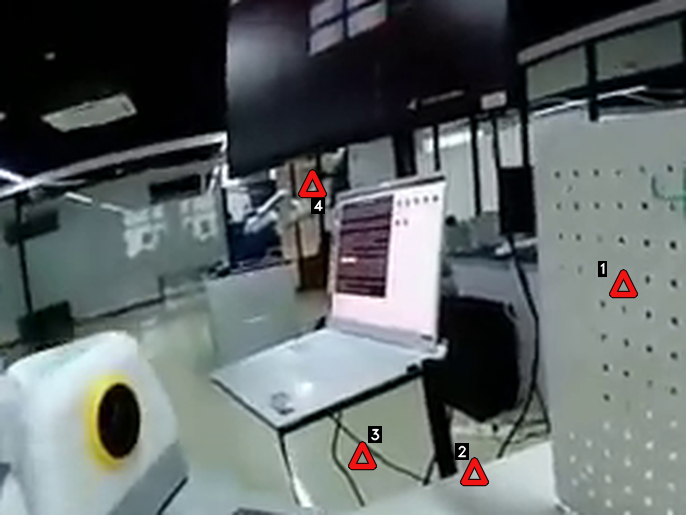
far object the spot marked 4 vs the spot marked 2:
the spot marked 4
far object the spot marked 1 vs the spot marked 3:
the spot marked 3
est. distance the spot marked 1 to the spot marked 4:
4.71 m
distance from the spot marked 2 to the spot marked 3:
2.10 m
